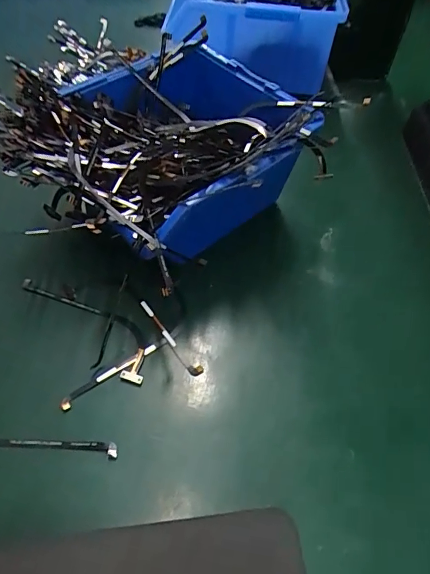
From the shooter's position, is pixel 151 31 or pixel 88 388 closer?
pixel 88 388

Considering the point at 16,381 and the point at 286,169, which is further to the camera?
the point at 286,169

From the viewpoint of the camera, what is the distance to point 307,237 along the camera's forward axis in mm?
264

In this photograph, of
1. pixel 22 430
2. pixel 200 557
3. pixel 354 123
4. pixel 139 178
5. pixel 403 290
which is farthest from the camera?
pixel 354 123

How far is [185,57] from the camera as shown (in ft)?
0.88

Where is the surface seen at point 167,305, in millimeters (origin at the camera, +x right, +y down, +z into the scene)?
(-25, 10, 237)

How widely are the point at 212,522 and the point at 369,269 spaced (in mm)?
161

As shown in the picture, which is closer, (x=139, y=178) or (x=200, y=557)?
(x=200, y=557)

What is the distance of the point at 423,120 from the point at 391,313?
6.47 inches

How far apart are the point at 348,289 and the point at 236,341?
2.93 inches

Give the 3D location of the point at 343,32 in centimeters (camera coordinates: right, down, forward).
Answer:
(9.1, -18.0, 31.2)

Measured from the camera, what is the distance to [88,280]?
24.2 centimetres

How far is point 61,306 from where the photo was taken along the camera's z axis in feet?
0.77

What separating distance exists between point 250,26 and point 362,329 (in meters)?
0.22

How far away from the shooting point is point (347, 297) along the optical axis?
247 millimetres

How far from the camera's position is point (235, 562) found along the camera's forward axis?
0.15 m

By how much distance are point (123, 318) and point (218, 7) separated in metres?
0.23

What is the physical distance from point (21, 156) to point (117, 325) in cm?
9.4

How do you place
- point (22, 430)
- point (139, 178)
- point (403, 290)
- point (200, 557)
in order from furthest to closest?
point (403, 290) → point (139, 178) → point (22, 430) → point (200, 557)

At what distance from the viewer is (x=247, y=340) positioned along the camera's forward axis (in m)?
0.22

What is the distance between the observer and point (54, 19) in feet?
1.32

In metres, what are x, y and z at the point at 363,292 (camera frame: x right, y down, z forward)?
(0.084, 0.003, 0.248)

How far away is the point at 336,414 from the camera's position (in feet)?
0.68
